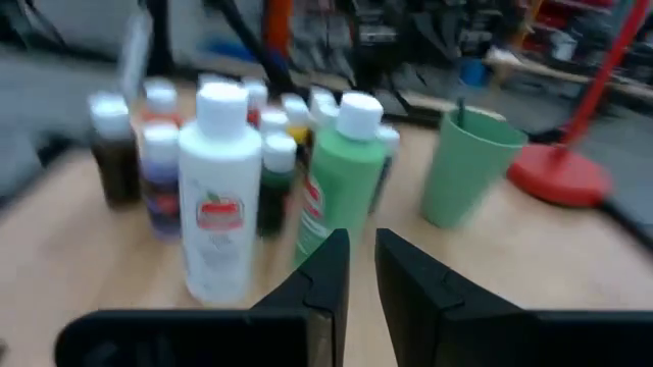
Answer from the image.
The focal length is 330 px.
(1) To close the horizontal gap between the green cup and the gripper by moving only the green cup, should it be shifted left or right?
Solution: Left.
(2) A helper must lay a rope straight from the camera to one object. Which requires the shortest rope, the green cup or the larger green bottle @ x=348, y=158?
Solution: The larger green bottle.
(3) Using a camera frame where z increases straight out from the lens, is the z value of the green cup larger than that of the larger green bottle @ x=348, y=158?
Solution: Yes.
(4) With pixel x growing to the right, is the x of the larger green bottle @ x=348, y=158 minus the x of the green cup positive or negative?
Solution: Negative.
(5) From the camera's view, does putting your hand on the right side of the larger green bottle @ x=348, y=158 and pushing move the larger green bottle @ x=348, y=158 toward the white bottle @ x=218, y=139?
Solution: Yes.
